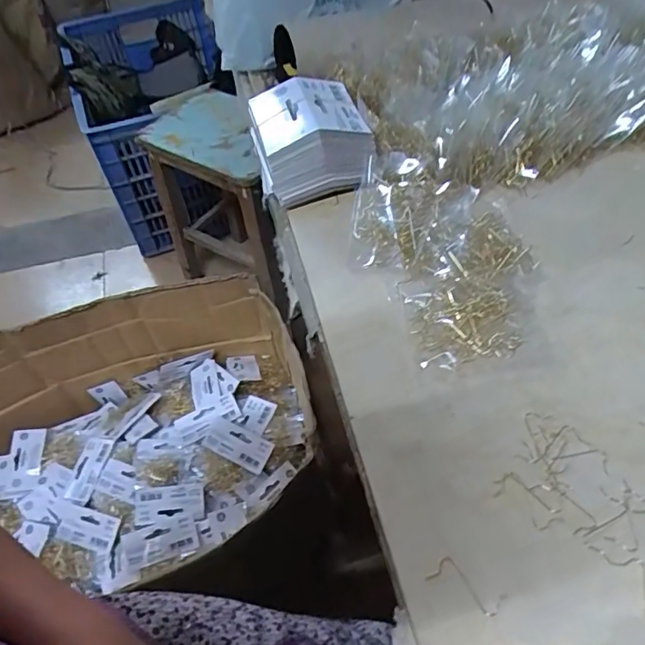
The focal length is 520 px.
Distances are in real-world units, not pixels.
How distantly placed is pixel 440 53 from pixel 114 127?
0.949 metres

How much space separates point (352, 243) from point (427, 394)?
16.2 centimetres

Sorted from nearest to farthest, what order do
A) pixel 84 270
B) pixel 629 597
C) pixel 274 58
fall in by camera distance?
pixel 629 597
pixel 274 58
pixel 84 270

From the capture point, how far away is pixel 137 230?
150.0cm

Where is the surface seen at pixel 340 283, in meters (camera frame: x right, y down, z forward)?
(0.015, -0.032, 0.429)

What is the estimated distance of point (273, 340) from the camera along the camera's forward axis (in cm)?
95.3

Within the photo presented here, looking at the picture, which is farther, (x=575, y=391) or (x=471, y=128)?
(x=471, y=128)

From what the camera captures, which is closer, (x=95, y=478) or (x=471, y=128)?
(x=471, y=128)

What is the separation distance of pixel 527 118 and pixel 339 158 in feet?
0.580

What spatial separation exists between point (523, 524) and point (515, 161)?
0.325 metres

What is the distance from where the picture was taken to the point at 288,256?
50.4 cm

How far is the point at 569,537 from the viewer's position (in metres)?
0.292

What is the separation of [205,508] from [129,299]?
0.335 meters

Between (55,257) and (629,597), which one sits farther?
(55,257)

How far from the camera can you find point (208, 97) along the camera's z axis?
120.7 cm

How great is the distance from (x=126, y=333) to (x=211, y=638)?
556mm

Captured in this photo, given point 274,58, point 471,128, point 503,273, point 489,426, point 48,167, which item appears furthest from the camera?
point 48,167

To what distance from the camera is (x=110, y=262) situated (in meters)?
1.613

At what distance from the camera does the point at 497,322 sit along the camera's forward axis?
1.253 ft

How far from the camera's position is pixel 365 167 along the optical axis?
1.543 feet

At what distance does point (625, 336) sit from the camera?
0.378 metres

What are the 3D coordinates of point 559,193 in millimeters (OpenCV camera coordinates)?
(218, -118, 479)

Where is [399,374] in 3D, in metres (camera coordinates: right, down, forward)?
(0.053, 0.036, 0.363)
